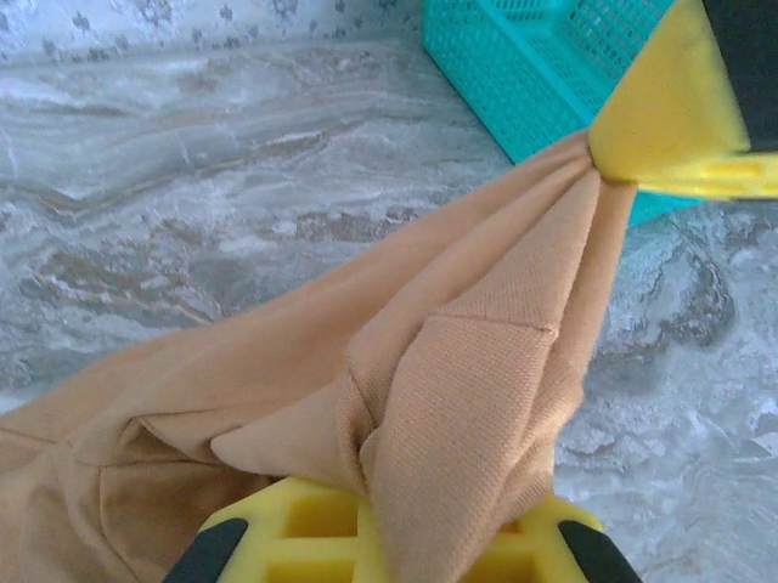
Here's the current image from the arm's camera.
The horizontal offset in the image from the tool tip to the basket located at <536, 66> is 9.8 cm right.
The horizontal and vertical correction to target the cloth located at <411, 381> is 0.1 cm right and 3.1 cm up.
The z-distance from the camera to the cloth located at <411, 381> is 6.8 cm.
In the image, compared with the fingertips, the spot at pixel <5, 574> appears lower.
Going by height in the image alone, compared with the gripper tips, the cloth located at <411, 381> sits higher.
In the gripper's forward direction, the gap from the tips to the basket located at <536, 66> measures 31.5 cm.
